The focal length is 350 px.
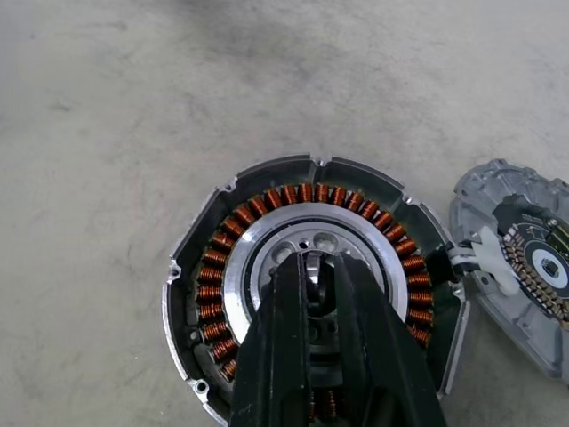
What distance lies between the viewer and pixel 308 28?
20.3 cm

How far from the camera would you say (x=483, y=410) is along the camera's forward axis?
113 mm

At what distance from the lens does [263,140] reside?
0.525 feet

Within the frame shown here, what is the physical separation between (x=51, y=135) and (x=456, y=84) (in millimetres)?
202

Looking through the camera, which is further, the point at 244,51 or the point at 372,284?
the point at 244,51

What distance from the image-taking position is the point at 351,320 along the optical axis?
7.1cm

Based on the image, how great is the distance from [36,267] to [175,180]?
0.060 meters

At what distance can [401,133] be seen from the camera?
167 millimetres

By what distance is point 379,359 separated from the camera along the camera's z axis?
0.060 m

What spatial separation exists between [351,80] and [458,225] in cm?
10.0

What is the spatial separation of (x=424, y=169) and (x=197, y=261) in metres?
0.108

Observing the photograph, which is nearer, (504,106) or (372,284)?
(372,284)

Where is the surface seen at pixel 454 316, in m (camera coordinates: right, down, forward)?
(0.053, 0.031, 0.105)

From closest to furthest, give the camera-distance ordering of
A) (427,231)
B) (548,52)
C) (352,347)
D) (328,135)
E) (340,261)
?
(352,347) → (340,261) → (427,231) → (328,135) → (548,52)

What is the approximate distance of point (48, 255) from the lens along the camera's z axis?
0.128 metres

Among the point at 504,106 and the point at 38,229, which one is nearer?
the point at 38,229

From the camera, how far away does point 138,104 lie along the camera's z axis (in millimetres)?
166

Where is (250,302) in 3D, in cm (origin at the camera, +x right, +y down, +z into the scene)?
(-0.8, 2.5, 9.8)

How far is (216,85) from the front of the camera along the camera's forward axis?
175 millimetres

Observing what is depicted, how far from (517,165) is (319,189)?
10.7cm

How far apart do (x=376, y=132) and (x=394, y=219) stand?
6.2cm

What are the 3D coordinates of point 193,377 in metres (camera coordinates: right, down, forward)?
(-0.024, 0.045, 0.095)

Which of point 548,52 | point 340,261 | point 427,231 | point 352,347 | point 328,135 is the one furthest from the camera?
point 548,52
